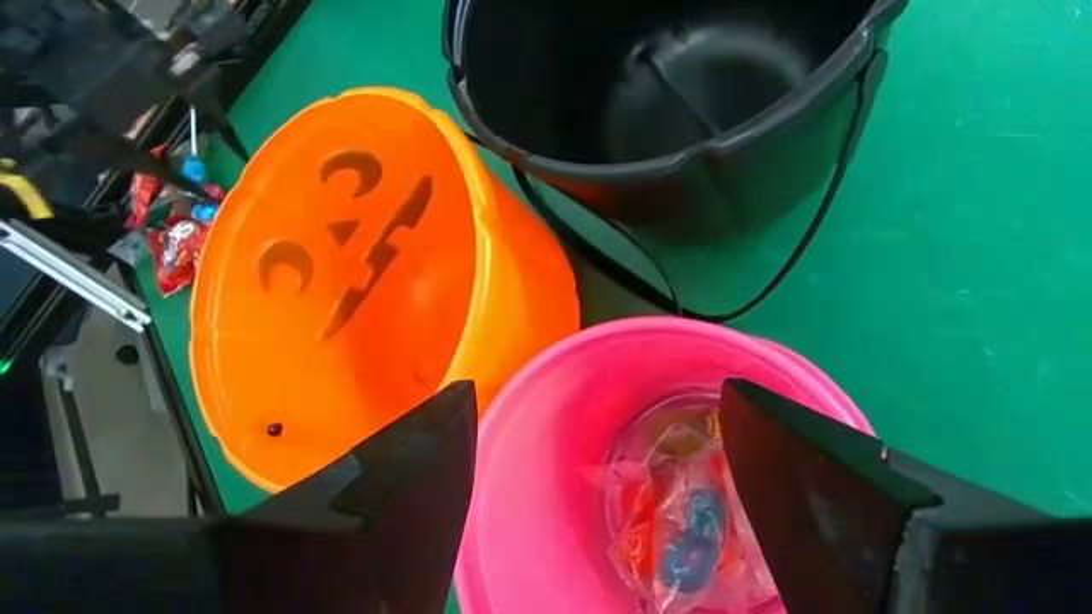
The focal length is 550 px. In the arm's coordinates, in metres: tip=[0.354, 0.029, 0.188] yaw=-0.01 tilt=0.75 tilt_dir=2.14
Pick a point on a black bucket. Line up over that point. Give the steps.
Black bucket: pixel (676, 108)
Going straight down, the gripper lands at: (756, 431)
Error right in the image ≈ -0.026 m
Error up in the image ≈ 0.185 m
Image right, in the arm's axes = (cos(yaw), sin(yaw)) = (cos(-0.01), sin(-0.01)) = (1.000, -0.010)
Image up, in the arm's axes = (-sin(yaw), cos(yaw)) = (0.010, 1.000)
Move = error right × image right + error up × image up = -0.026 × (1.000, -0.010) + 0.185 × (0.010, 1.000) = (-0.024, 0.185) m
New position = tip + move = (0.354, 0.029) + (-0.024, 0.185) = (0.330, 0.214) m
Distance to move = √((-0.024)² + 0.185²) = 0.187 m
Lined up before the move (within 0.02 m)? 0.187 ≥ 0.02, so no
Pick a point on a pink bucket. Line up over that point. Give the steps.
Pink bucket: pixel (533, 570)
Going straight down, the gripper lands at: (756, 431)
Error right in the image ≈ -0.081 m
Error up in the image ≈ -0.058 m
Image right, in the arm's axes = (cos(yaw), sin(yaw)) = (cos(-0.01), sin(-0.01)) = (1.000, -0.010)
Image up, in the arm's axes = (-sin(yaw), cos(yaw)) = (0.010, 1.000)
Move = error right × image right + error up × image up = -0.081 × (1.000, -0.010) + (-0.058) × (0.010, 1.000) = (-0.082, -0.057) m
New position = tip + move = (0.354, 0.029) + (-0.082, -0.057) = (0.272, -0.028) m
Distance to move = √((-0.082)² + (-0.057)²) = 0.100 m
Lined up before the move (within 0.02 m)? 0.100 ≥ 0.02, so no
